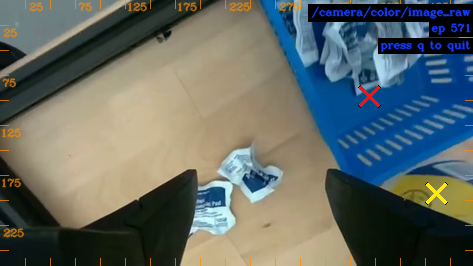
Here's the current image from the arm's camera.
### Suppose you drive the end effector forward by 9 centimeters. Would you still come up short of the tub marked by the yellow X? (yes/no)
no

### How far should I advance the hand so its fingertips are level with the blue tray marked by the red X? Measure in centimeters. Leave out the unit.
8.4

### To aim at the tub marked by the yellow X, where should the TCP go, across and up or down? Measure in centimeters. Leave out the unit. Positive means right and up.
+12.2, -3.5

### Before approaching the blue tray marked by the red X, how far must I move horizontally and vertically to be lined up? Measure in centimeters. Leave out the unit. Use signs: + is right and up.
+9.0, +2.2

